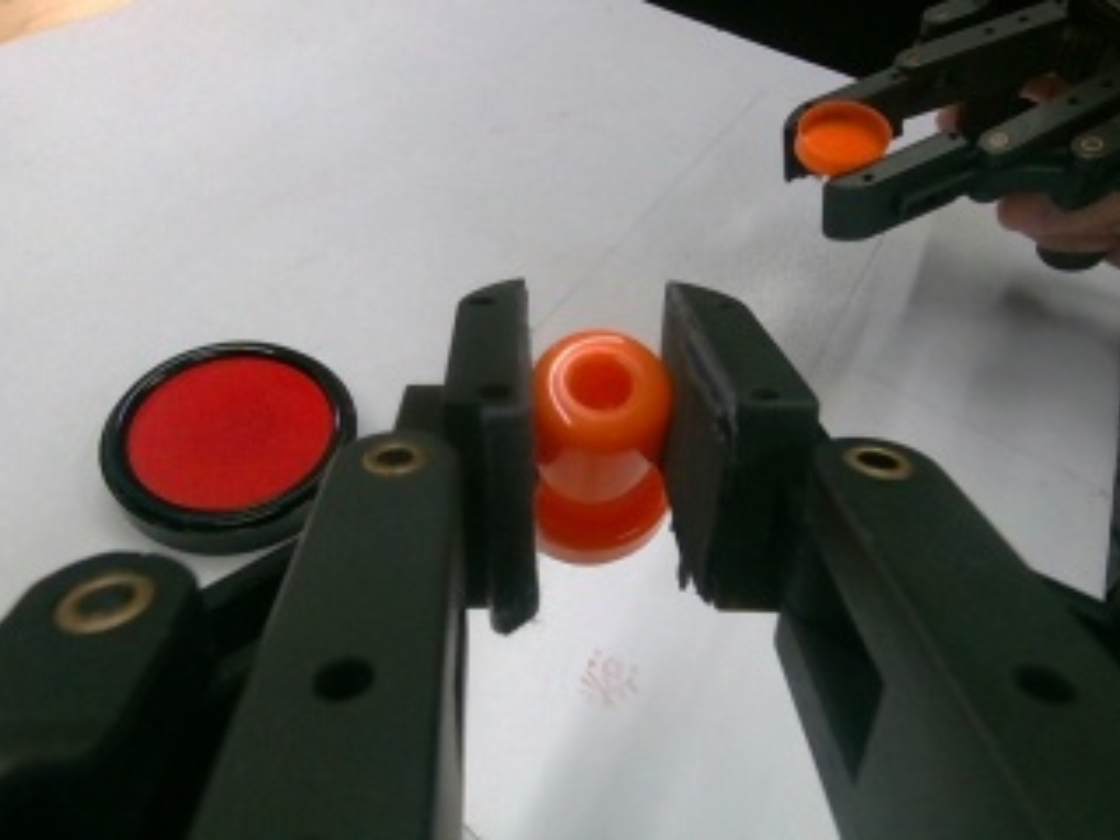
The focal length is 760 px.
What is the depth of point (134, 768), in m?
0.050
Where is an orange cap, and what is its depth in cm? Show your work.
Pixel: (841, 134)
Endpoints: (796, 138), (890, 138)
Size in the image = 890 - 796 = 94 px
Real size: about 2.8 cm
Depth = focal length * real size / size in the image = 760 * 2.8 / 94 = 22.6 cm
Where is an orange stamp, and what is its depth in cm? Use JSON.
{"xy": [600, 435], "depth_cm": 9.8}
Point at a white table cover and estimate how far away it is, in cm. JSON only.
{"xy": [64, 211], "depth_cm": 28.3}
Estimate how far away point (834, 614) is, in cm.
7.5
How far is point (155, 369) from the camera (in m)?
0.220
